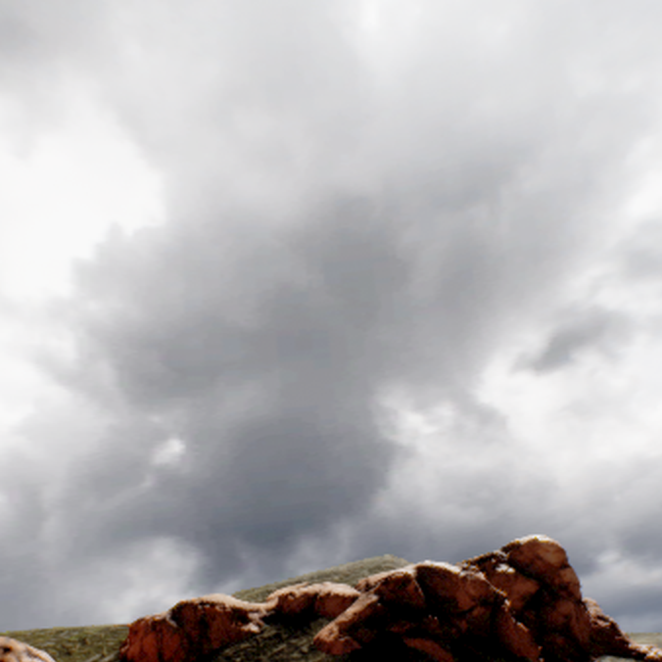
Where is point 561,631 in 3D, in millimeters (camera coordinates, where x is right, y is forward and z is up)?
(14427, 36406, -19282)

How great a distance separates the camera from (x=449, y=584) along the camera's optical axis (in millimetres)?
31014

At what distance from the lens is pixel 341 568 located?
37845mm

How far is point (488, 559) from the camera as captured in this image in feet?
132

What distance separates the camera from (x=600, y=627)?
38.9 meters

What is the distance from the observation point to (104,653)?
1400 inches

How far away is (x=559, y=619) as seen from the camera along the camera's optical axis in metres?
36.6

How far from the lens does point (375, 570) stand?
3604 cm

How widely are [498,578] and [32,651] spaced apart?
27.6m

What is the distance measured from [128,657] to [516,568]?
25.0 meters

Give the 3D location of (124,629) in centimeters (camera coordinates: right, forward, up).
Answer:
(-1414, 3922, -2091)

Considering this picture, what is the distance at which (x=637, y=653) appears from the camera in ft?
121

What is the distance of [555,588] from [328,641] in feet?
58.2

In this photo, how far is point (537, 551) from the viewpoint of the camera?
130 feet

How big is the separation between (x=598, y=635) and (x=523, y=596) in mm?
6311

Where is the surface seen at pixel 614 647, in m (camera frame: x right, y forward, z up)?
(18.42, 37.66, -21.02)

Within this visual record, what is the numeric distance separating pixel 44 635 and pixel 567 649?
36.5 m
